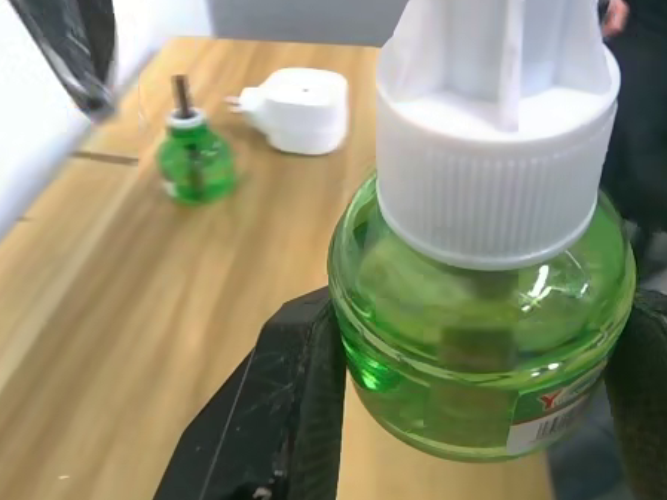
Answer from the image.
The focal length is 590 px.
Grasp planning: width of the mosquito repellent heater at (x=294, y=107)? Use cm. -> Somewhere near 8.1 cm.
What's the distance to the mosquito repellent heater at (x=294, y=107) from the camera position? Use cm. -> 40.7 cm.
